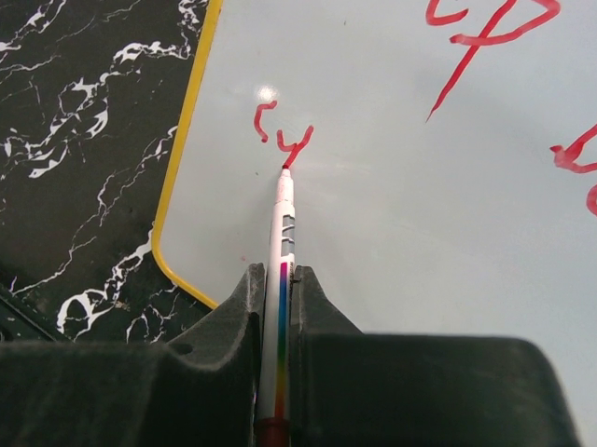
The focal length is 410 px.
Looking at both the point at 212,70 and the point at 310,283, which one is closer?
the point at 310,283

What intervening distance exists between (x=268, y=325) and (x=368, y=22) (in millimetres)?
125

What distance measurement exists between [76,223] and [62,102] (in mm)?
110

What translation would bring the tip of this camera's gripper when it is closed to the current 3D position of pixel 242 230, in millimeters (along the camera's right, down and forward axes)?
(-25, -15, 79)

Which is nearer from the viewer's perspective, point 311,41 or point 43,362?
point 43,362

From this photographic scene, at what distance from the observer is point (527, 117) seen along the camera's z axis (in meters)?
0.151

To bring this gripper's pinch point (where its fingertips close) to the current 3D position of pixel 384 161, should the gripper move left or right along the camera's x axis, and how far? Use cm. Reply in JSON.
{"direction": "right", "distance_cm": 4.4}

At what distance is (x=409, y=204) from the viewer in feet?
0.600

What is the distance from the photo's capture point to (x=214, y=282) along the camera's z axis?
254mm

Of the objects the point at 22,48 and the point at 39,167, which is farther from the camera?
the point at 22,48

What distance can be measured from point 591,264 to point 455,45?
0.342 feet

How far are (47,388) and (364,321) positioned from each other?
200 mm

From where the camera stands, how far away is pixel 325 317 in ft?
0.304

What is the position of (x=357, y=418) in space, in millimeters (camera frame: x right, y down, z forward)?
(4, 14, 30)

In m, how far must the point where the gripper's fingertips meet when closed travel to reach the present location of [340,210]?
0.062

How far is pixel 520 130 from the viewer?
154 mm

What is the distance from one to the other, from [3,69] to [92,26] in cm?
8.2

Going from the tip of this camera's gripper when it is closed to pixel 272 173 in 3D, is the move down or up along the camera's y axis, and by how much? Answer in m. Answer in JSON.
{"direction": "up", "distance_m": 0.044}

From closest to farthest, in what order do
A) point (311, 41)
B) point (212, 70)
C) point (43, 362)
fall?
point (43, 362)
point (311, 41)
point (212, 70)

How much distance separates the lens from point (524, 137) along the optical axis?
0.154 metres

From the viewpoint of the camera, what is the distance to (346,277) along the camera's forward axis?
21.2 cm

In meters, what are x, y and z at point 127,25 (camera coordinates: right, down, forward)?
(-0.155, -0.179, 0.367)

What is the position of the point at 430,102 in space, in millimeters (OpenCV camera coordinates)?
(54, -49, 163)

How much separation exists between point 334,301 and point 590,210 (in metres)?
0.125

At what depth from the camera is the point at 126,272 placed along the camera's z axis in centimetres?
29.2

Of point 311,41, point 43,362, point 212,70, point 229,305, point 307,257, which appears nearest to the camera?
point 43,362

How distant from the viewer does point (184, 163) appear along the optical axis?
226 millimetres
